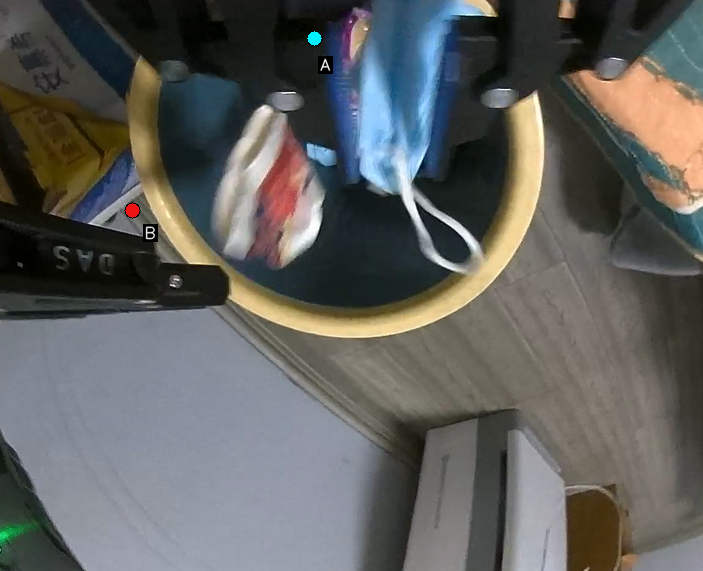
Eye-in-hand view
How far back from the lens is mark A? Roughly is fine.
~62 millimetres.
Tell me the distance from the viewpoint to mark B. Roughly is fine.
~542 millimetres.
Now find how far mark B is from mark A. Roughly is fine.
~603 millimetres.
